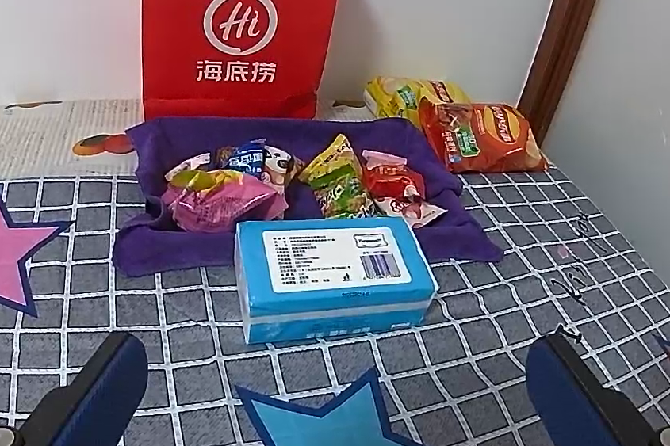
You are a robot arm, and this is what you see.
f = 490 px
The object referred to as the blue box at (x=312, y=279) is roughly 158 millimetres long.
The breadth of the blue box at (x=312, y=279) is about 99 millimetres.
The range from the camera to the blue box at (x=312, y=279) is 371 millimetres.
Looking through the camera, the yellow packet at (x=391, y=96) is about 687 millimetres away.
